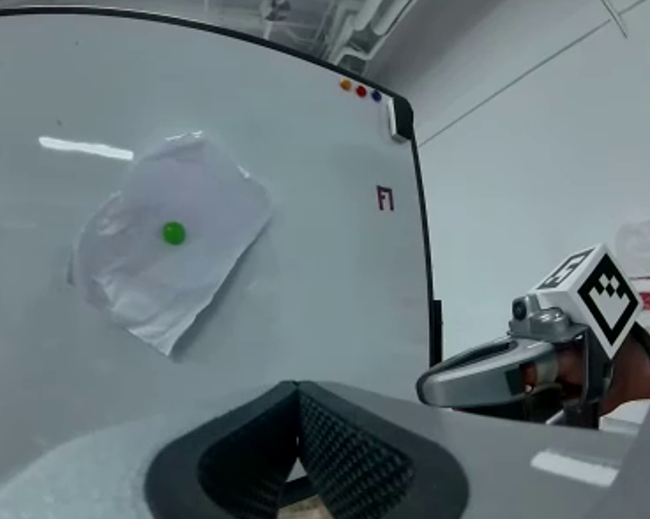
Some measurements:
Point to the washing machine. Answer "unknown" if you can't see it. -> unknown
Tell me how far into the scene the paper sits, measured from the camera. A rough figure will do. Reply in plain English. Answer "unknown" if you can't see it. -> It's 35 cm away.
what depth is point (504, 131) at
A rough figure will do. Reply in plain English. -> Close to 135 cm.
